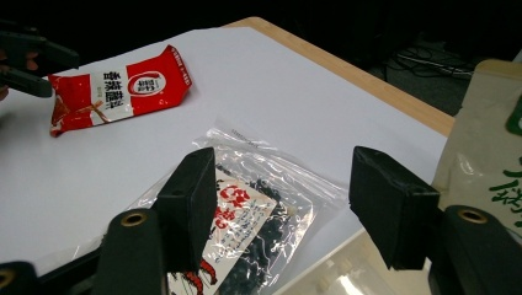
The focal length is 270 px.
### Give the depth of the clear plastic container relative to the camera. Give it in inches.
9.6 inches

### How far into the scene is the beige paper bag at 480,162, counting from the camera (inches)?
8.1 inches

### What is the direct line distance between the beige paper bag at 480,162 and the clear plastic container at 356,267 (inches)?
5.3 inches

